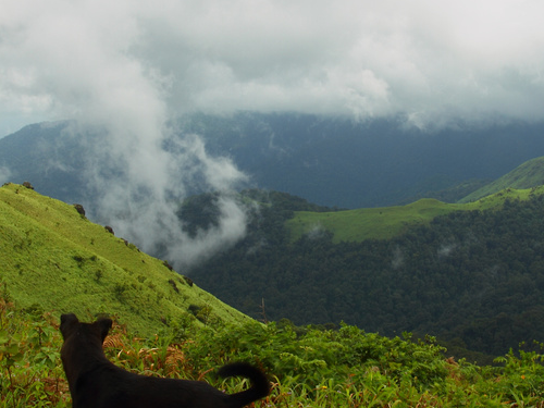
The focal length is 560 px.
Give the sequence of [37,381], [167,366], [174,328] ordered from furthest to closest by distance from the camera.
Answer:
[174,328] → [167,366] → [37,381]

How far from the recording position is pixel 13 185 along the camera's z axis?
66642 millimetres

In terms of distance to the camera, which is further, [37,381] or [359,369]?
[359,369]

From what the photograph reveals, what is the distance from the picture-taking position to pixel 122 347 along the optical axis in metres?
8.25

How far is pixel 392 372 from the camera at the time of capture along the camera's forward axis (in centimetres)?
798

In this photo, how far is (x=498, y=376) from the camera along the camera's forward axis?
8.32 m

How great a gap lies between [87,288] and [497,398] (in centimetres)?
4020

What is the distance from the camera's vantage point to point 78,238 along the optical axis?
61.1 meters

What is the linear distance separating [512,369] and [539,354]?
58 centimetres

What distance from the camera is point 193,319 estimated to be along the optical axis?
384 inches

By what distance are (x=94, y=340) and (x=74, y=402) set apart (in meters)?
0.71

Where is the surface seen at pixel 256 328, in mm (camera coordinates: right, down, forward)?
(-232, 1860, 8212)

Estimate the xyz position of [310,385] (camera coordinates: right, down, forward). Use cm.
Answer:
(52, 246, 739)

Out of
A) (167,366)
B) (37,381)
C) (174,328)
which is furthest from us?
(174,328)

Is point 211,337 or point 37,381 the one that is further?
point 211,337

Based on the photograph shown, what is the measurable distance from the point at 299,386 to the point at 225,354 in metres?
1.20

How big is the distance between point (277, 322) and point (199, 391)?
4510 mm

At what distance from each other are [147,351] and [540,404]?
5426mm

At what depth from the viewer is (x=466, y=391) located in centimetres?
715

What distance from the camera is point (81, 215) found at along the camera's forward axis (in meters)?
72.3

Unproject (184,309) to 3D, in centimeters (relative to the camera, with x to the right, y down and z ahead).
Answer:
(-824, 1004, 5212)

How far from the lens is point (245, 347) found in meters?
7.91
